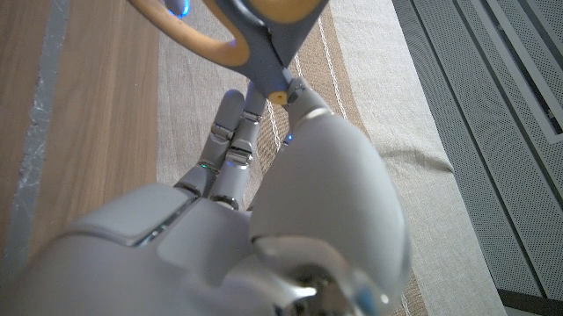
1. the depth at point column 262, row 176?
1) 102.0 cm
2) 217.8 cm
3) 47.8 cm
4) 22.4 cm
3
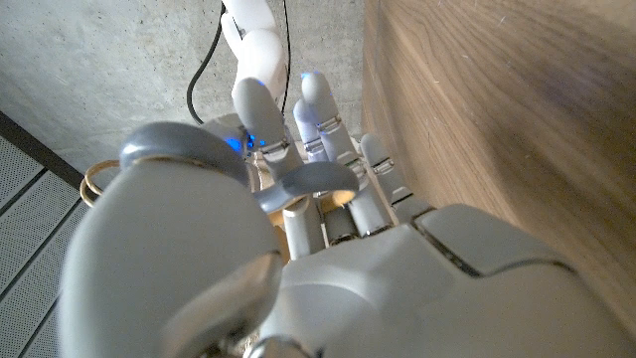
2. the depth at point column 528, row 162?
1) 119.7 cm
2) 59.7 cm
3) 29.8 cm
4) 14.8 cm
4
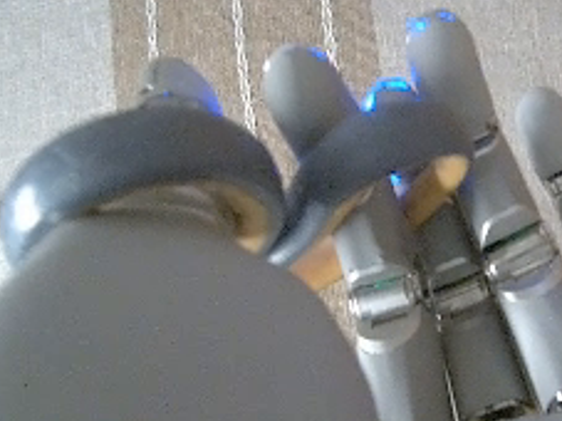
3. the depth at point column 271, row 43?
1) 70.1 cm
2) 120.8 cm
1
